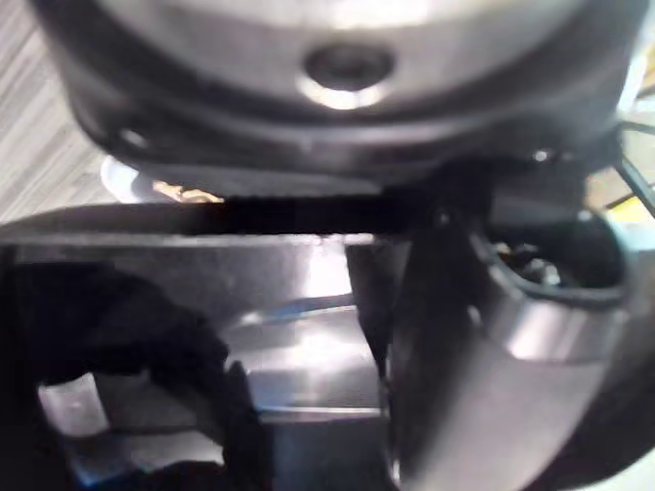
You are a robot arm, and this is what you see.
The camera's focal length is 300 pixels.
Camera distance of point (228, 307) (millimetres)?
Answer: Its depth is about 79 mm.
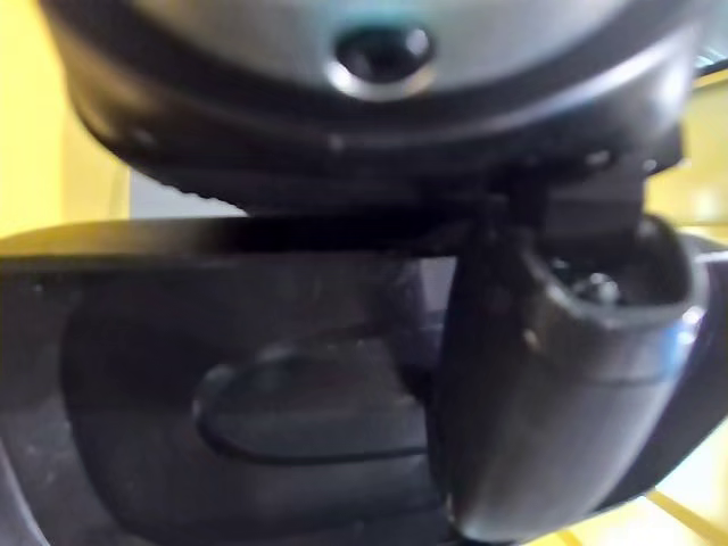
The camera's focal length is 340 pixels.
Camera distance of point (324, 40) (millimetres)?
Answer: Its depth is about 40 mm.
